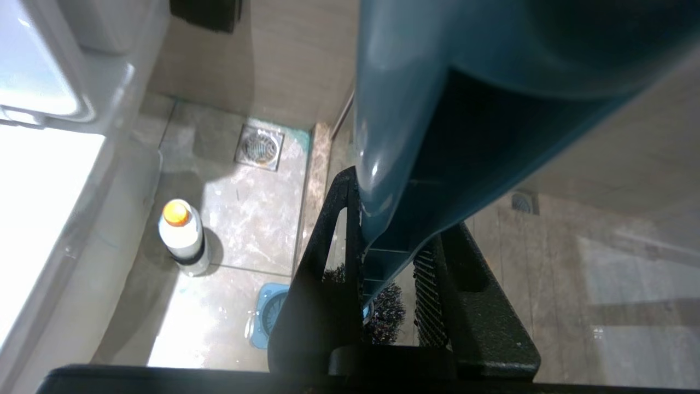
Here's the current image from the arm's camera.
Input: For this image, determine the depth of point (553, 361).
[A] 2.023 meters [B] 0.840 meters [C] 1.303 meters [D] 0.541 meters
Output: [B] 0.840 meters
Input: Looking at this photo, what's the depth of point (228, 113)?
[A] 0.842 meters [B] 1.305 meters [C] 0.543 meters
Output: [A] 0.842 meters
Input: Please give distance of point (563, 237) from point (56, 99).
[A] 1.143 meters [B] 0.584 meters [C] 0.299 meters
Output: [A] 1.143 meters
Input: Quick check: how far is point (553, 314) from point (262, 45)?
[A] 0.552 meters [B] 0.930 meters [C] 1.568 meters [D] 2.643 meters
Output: [B] 0.930 meters
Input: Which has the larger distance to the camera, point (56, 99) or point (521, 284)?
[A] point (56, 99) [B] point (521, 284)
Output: [B] point (521, 284)
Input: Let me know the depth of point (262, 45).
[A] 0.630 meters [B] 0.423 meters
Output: [A] 0.630 meters
